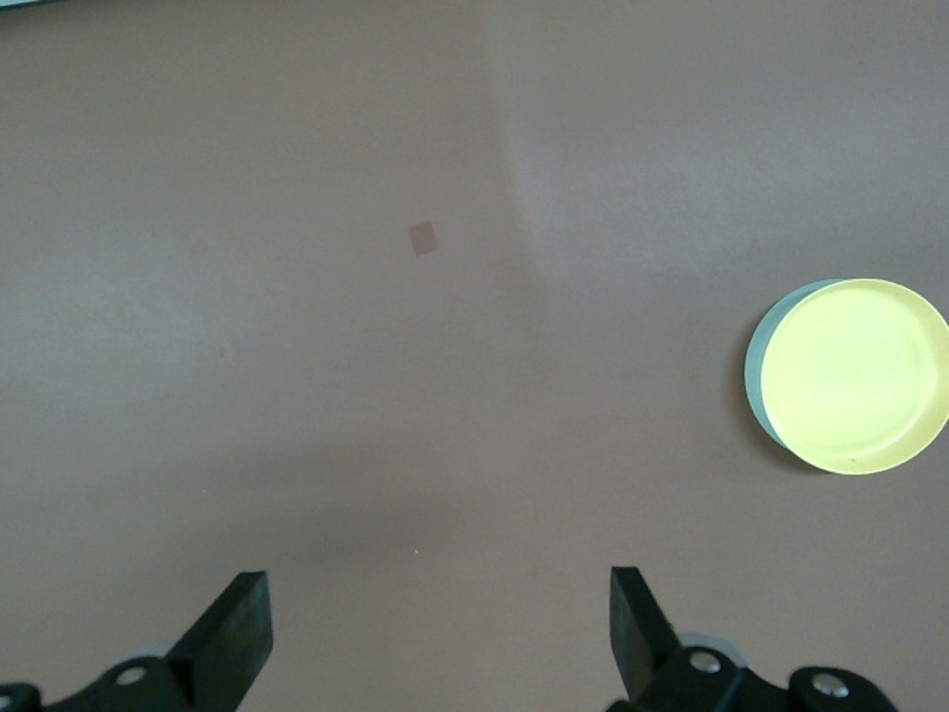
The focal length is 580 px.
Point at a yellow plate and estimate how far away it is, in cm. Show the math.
Location: (854, 367)
Edge pixels: (854, 279), (854, 473)
Span in pixels = 473 − 279 = 194 px
Physical span ≈ 18.9 cm
Distance = focal length × physical span / span in pixels = 580 × 18.9 / 194 = 56.5 cm
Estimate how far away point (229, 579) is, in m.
0.598
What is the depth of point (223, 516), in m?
0.593
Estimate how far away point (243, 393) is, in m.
0.582
